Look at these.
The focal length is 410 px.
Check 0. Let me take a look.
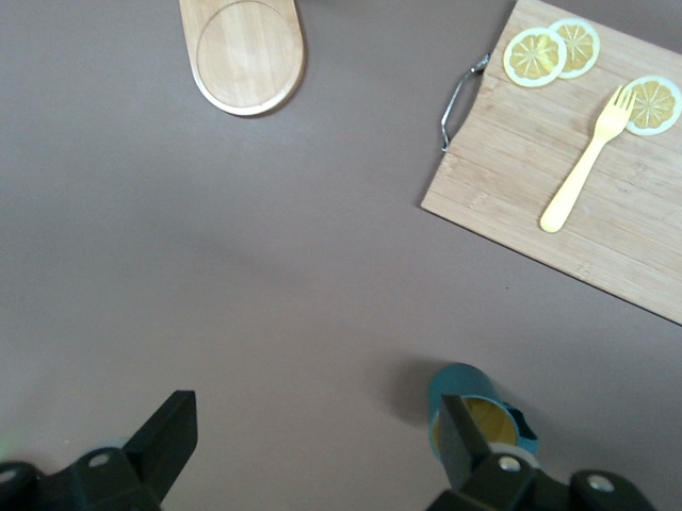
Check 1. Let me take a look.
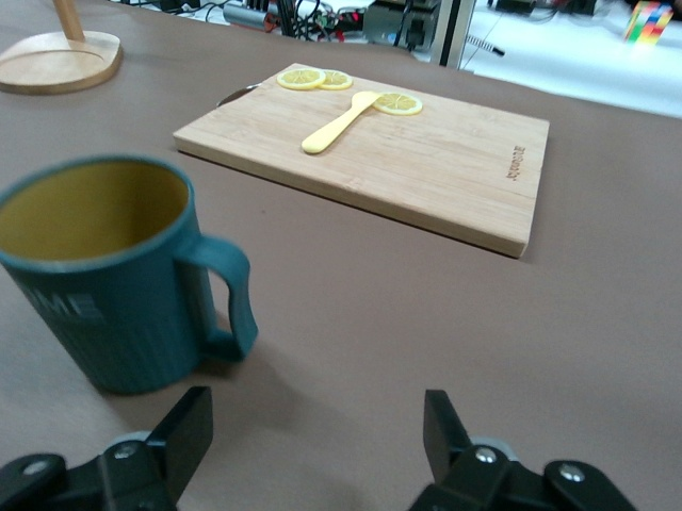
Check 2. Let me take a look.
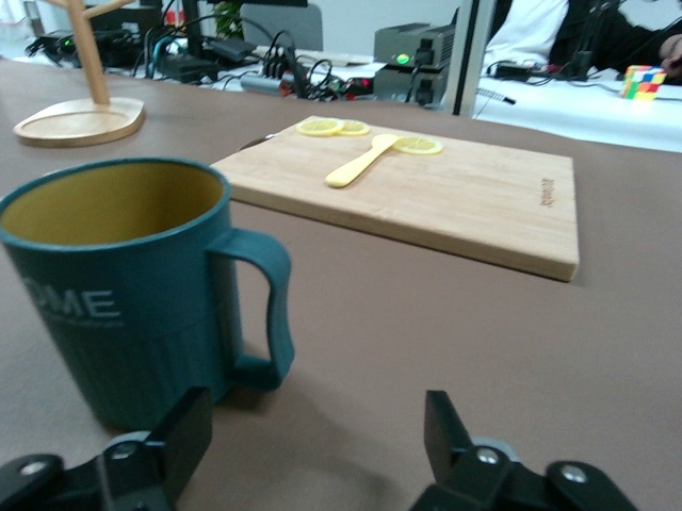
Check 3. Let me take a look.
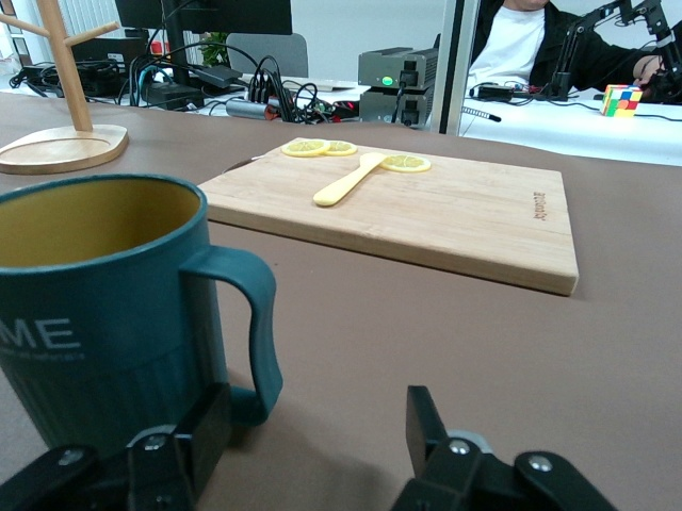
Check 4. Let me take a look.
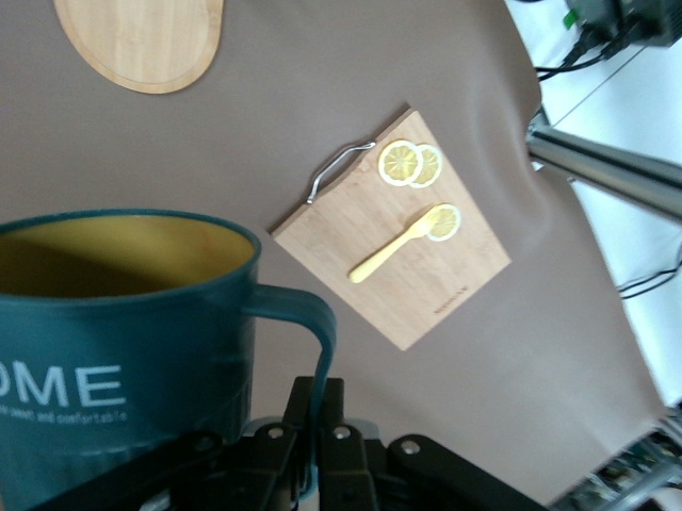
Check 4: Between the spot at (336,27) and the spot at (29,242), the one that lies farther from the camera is the spot at (336,27).
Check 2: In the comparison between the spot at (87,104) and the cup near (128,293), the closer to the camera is the cup near (128,293).
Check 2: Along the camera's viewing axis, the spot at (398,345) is 23.1 centimeters out.
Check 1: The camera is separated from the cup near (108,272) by 15.2 centimeters.
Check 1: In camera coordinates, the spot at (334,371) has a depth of 23.5 centimeters.
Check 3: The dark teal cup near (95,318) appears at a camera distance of 11.9 centimeters.
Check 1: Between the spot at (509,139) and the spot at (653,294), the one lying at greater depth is the spot at (509,139).
